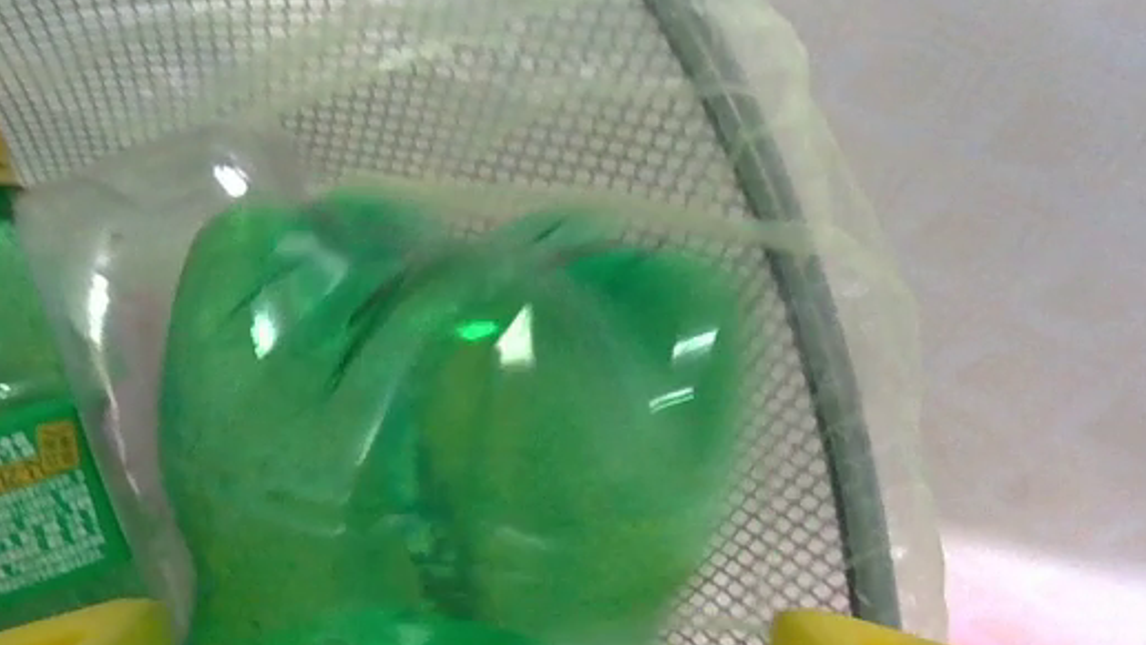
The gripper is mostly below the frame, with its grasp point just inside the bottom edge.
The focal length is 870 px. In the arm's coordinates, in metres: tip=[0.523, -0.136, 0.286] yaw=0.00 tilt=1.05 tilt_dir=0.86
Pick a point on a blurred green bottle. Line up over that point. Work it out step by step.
Blurred green bottle: pixel (435, 572)
Where the gripper would land: (444, 637)
Error right in the image ≈ 0.000 m
Error up in the image ≈ 0.007 m
Image right, in the arm's axes = (cos(yaw), sin(yaw)) = (cos(0.00), sin(0.00)) = (1.000, 0.000)
Image up, in the arm's axes = (-sin(yaw), cos(yaw)) = (0.000, 1.000)
Move = error right · image right + error up · image up = 0.000 · (1.000, 0.000) + 0.007 · (0.000, 1.000) = (0.000, 0.007) m
Goal = tip + move = (0.523, -0.136) + (0.000, 0.007) = (0.523, -0.129) m
Distance to move = √(0.000² + 0.007²) = 0.007 m
Lined up to begin with (within 0.02 m)? 0.007 < 0.02, so yes
